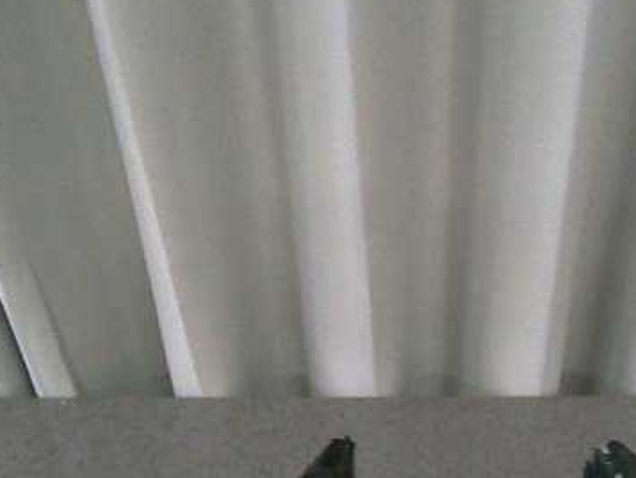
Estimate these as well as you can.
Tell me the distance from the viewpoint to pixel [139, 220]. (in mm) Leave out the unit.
523

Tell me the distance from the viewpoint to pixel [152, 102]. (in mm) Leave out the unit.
485

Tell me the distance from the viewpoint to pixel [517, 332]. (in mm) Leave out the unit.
554

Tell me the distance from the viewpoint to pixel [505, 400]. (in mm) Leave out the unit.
569

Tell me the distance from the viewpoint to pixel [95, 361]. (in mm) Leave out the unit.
629

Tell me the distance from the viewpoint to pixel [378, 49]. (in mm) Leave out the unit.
471

